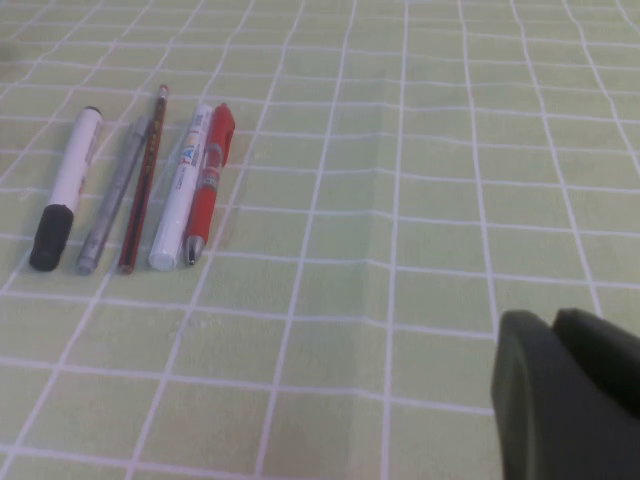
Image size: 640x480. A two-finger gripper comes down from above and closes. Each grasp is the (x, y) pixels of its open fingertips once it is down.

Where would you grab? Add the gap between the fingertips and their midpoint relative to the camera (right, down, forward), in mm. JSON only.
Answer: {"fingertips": [[160, 179], [237, 180]], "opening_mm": 47, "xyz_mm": [-68, -40, 364]}

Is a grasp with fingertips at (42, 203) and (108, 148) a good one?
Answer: No

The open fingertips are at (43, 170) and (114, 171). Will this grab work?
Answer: Yes

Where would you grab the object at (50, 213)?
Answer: [[41, 187], [105, 183]]

